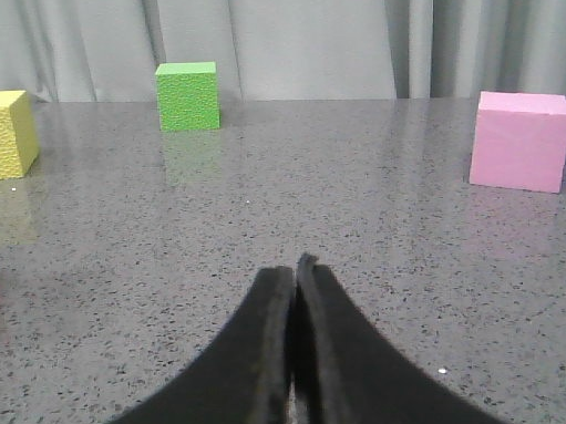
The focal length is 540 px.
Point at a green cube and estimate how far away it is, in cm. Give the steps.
Pixel: (187, 92)
Edges: (157, 98), (218, 94)
Size in pixels = sqrt((218 - 157)**2 + (98 - 94)**2) = 61 px
True size ~ 6.1 cm
Distance from the camera = focal length * true size / size in pixels = 540 * 6.1 / 61 = 54.0 cm
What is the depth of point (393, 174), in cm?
44.2
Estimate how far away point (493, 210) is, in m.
0.374
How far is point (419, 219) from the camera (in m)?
0.364
